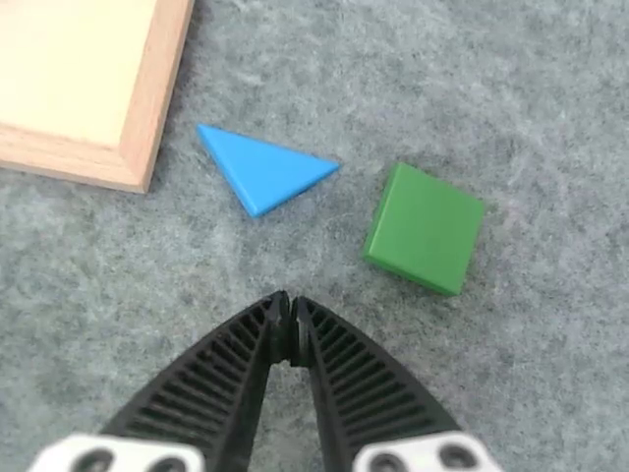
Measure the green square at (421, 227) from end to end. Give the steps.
Physical span ≈ 3.6 cm
Opposite edges: (376, 211), (474, 246)
Span in the image = √((474 − 376)² + (246 − 211)²) = 104 px
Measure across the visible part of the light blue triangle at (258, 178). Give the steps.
Physical span ≈ 2.5 cm
Opposite edges: (248, 215), (268, 143)
Span in the image = √((268 − 248)² + (215 − 143)²) = 75 px
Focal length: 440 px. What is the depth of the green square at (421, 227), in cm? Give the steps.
Depth = focal length × physical span ÷ span in the image = 440 × 3.6 ÷ 104 = 15.2 cm
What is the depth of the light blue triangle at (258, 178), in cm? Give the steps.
Depth = focal length × physical span ÷ span in the image = 440 × 2.5 ÷ 75 = 14.7 cm
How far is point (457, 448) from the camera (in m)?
0.07
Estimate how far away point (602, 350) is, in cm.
17.1
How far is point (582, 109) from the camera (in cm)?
18.9
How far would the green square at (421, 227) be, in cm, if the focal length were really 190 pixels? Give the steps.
Depth = focal length × physical span ÷ span in the image = 190 × 3.6 ÷ 104 = 6.6 cm
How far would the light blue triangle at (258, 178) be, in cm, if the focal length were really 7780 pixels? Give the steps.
Depth = focal length × physical span ÷ span in the image = 7780 × 2.5 ÷ 75 = 259.3 cm
